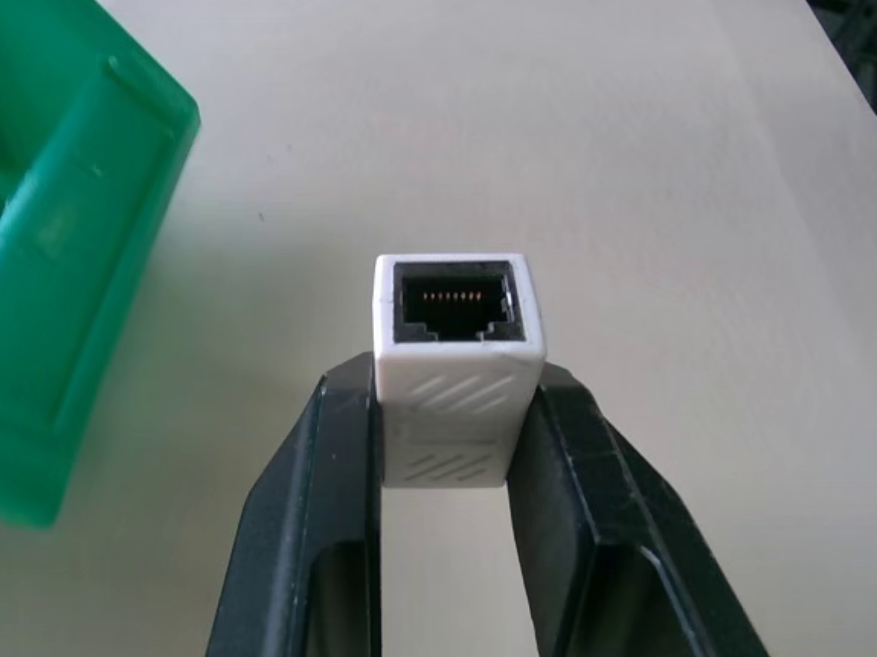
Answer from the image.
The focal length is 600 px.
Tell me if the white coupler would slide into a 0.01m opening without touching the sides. nope
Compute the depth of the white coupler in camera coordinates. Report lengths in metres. 0.073
